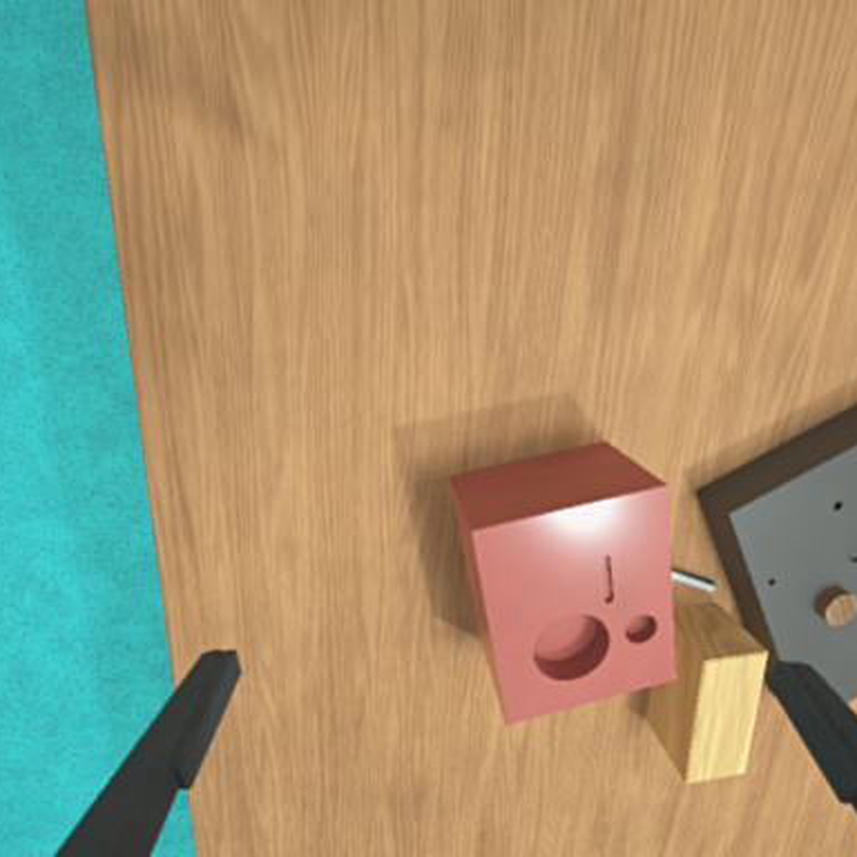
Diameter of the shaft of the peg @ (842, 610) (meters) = 0.022
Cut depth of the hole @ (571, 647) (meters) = 0.015
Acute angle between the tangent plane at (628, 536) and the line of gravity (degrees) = 90
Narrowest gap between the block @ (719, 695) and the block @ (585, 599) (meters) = 0.029
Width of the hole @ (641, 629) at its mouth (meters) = 0.018
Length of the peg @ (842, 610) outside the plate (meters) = 0.009
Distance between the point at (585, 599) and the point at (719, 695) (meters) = 0.132
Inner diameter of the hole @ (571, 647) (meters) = 0.041
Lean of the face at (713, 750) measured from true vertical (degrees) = 90
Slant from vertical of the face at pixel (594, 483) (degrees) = 0
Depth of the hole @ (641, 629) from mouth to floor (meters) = 0.008
